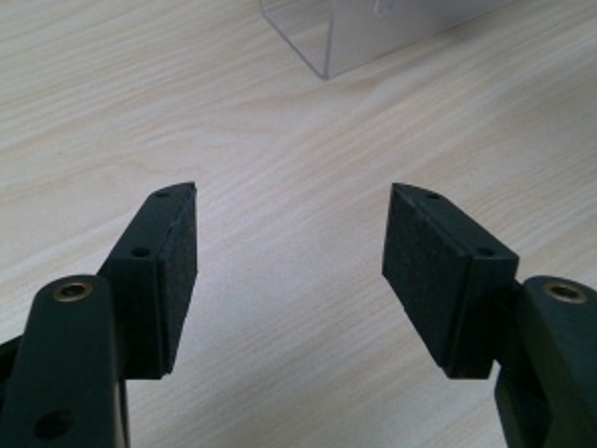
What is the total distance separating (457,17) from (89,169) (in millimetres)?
197

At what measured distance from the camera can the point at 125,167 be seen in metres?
0.178

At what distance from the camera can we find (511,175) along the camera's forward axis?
0.615 ft

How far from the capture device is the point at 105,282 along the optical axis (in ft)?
0.234

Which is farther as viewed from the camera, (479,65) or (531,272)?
(479,65)

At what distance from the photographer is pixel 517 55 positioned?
229 millimetres

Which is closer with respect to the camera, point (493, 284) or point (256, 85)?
point (493, 284)

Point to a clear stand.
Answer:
(340,29)

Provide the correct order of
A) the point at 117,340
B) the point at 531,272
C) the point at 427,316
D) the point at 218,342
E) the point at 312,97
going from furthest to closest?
the point at 312,97 > the point at 531,272 > the point at 218,342 > the point at 427,316 > the point at 117,340

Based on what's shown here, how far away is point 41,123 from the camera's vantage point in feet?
0.617

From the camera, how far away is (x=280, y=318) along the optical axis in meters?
0.149

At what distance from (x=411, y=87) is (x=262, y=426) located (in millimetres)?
163

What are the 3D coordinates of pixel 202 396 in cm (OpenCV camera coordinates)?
(-3.0, 5.4, 13.5)

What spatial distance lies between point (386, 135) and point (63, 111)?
149 mm

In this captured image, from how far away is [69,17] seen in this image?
0.229 meters

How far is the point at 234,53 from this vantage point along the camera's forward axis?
0.218 m

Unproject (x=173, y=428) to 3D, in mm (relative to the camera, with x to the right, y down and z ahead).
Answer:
(-38, 62, 129)
